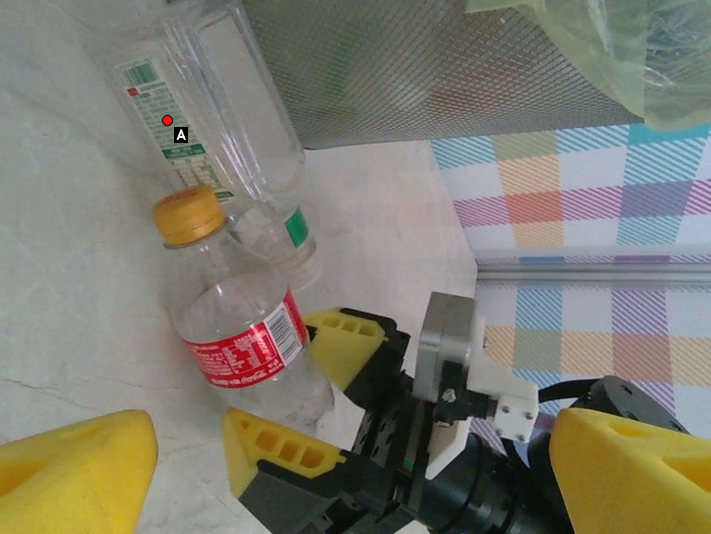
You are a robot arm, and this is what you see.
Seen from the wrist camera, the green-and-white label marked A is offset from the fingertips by 8.2 centimetres left.
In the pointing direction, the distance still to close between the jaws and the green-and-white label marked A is 13.6 centimetres.
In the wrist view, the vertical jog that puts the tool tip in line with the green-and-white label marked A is 4.6 centimetres up.
